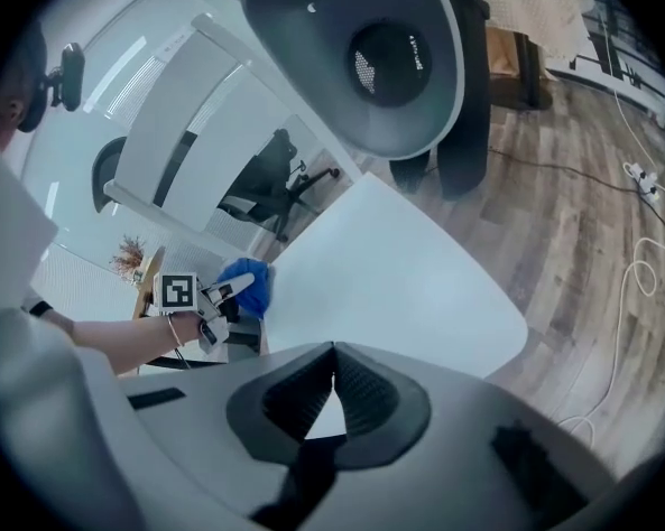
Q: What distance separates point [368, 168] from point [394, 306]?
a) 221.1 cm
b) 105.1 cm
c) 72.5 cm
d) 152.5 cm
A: b
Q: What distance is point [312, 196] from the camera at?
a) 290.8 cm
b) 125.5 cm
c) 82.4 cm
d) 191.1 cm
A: b
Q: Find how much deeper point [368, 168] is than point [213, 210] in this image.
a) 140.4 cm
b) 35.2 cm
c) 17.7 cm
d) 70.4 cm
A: d
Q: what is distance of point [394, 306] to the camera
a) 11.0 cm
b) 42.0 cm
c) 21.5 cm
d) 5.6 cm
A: c
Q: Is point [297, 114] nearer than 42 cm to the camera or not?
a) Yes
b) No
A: a
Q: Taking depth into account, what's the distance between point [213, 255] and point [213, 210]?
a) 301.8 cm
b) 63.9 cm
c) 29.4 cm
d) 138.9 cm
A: d
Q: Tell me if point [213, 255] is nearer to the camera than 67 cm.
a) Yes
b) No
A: b
